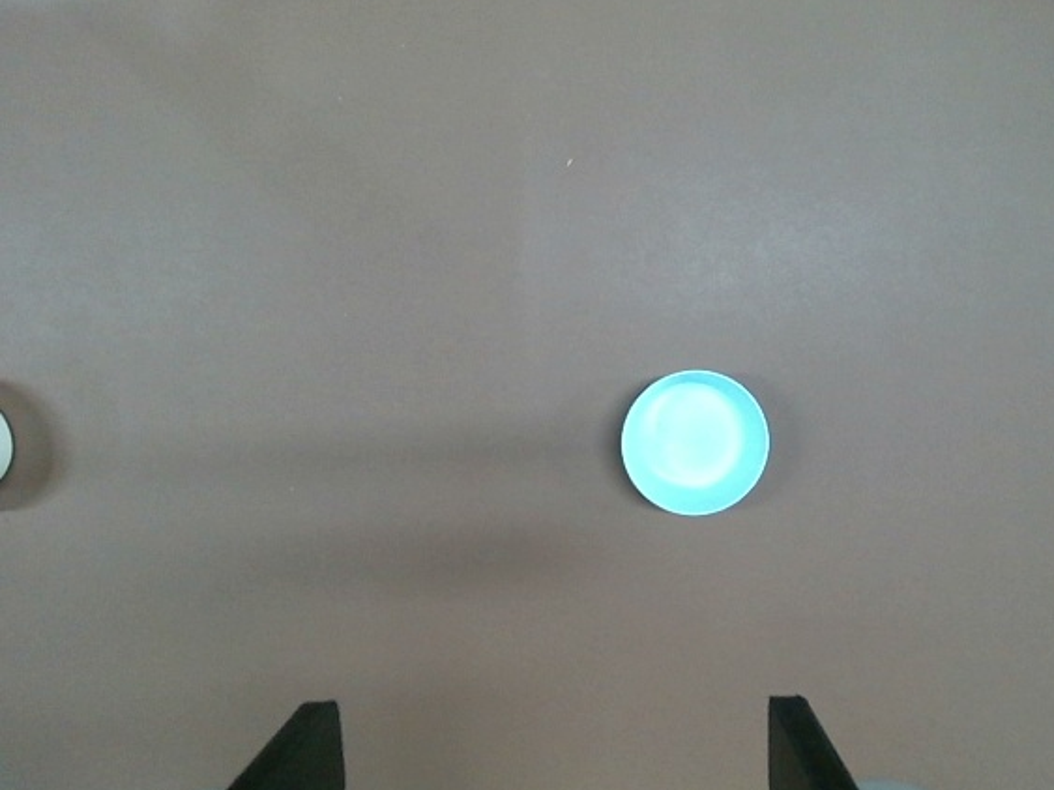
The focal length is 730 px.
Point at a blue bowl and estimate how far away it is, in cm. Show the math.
Pixel: (695, 444)
Opposite edges: (620, 443), (770, 443)
Size in pixels = 770 - 620 = 150 px
True size ≈ 12.5 cm
Depth = focal length · true size / size in pixels = 730 · 12.5 / 150 = 60.8 cm
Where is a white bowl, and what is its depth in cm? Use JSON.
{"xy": [6, 453], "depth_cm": 64.7}
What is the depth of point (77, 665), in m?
0.695
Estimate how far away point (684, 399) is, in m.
0.619
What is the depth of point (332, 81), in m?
0.600
